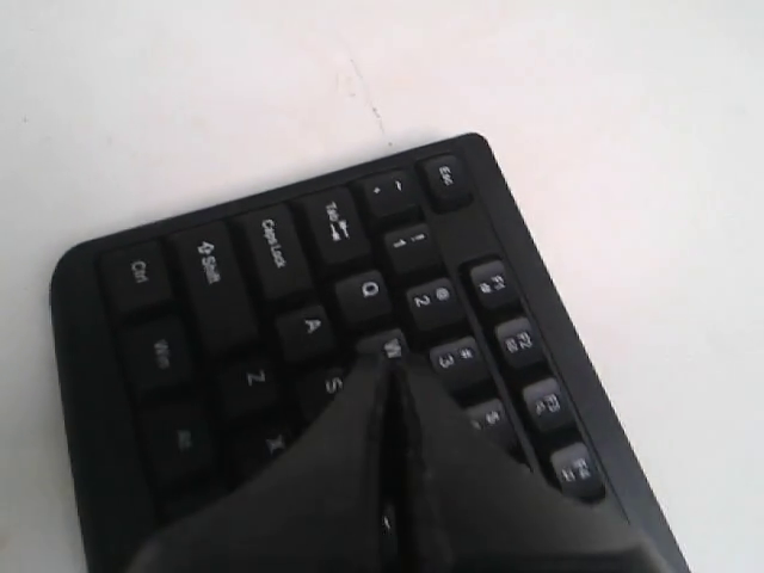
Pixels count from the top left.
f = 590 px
* **fingertip line-up move for the keyboard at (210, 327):** left by 48 mm, up by 0 mm
* **forward distance from the fingertips along the gripper's axis to the keyboard:** 45 mm
